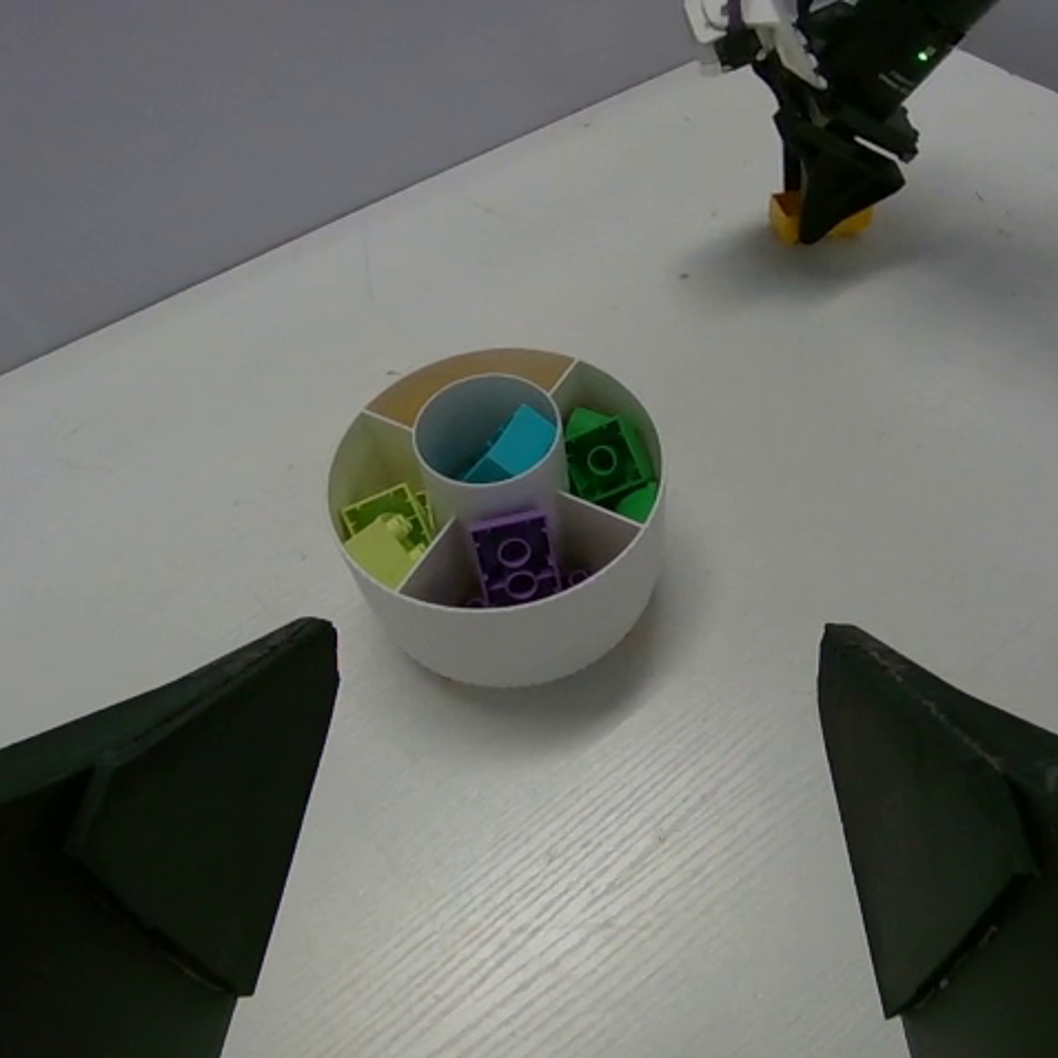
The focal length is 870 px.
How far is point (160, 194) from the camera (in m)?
0.559
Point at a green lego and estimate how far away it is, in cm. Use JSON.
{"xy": [604, 460], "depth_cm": 40.5}
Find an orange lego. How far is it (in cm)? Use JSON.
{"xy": [786, 222], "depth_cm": 59.8}
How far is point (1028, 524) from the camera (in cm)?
46.6
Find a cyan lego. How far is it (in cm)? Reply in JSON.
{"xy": [500, 446], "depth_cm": 35.7}
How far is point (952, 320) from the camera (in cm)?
55.9
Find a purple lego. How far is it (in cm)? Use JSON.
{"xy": [515, 557], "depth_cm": 35.8}
